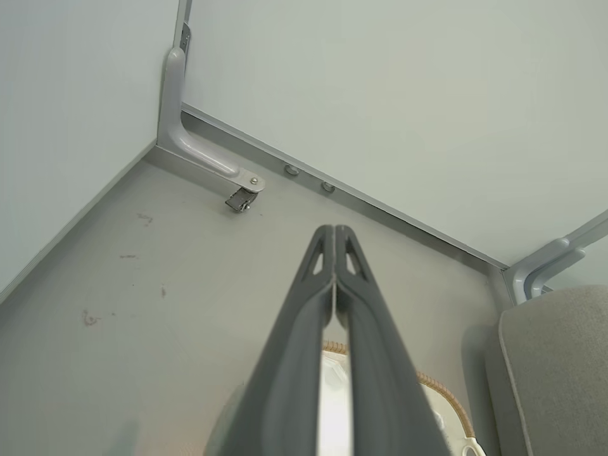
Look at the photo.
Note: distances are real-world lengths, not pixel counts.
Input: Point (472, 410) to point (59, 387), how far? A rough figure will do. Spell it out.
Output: sixty-eight centimetres
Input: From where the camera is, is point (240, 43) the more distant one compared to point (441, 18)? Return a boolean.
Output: true
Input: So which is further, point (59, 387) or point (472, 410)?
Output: point (472, 410)
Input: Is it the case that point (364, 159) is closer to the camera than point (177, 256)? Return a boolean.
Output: false
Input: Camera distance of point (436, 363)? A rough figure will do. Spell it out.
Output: sixty-two centimetres
